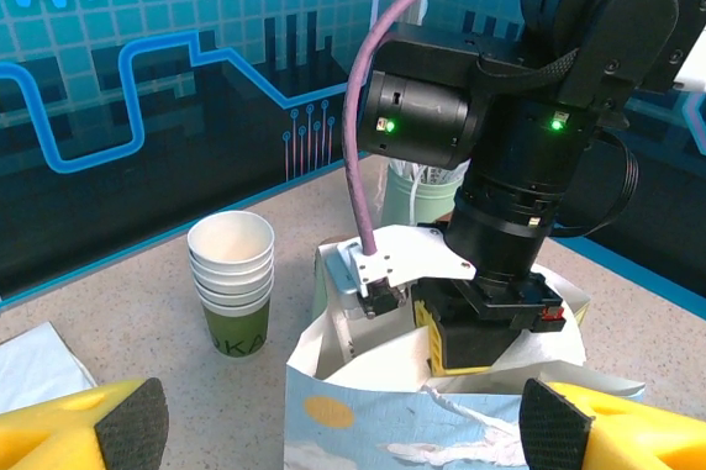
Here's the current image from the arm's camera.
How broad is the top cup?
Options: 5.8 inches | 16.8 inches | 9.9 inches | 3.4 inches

3.4 inches

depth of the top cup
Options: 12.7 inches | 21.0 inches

21.0 inches

